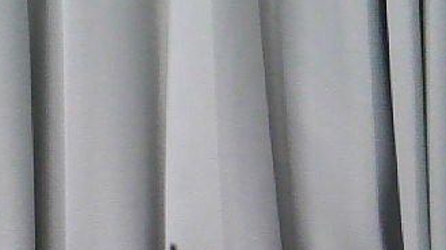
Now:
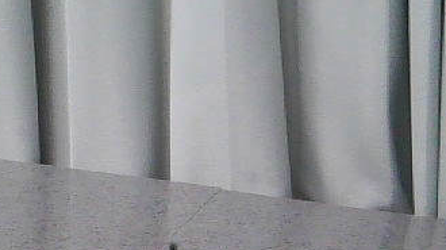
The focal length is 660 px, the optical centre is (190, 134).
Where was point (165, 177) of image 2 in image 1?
out of view
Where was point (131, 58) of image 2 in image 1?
[128, 167]
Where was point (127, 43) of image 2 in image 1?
[124, 152]
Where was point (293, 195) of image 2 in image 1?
out of view
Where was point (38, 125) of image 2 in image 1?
[35, 232]
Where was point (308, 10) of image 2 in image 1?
[298, 120]
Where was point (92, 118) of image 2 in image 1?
[89, 225]
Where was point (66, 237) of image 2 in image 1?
out of view
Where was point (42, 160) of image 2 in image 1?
out of view
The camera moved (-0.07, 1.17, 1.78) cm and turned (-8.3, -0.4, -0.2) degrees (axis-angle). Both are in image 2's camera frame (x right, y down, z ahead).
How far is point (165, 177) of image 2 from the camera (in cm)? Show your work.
In image 1: out of view, so can't triangulate
Depth ≈ 73.5 cm
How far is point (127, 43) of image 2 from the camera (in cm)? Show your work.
In image 1: (124, 152)
Lens distortion: small
With the camera's turn undone = (124, 152) rotated by (8.3, 0.4, 0.2) degrees = (128, 56)
Parallax in y = 56 - 43 = 13 px
Pixels from centre = 56 - 134 = -78 px
Depth = (focal length · move down - pixels from centre · move ahead) / parallax = (660 · 1.17 - (-78) · 1.78) / 13 = (772.2 - (-138.84)) / 13 = 911.04 / 13 = 70.1 cm
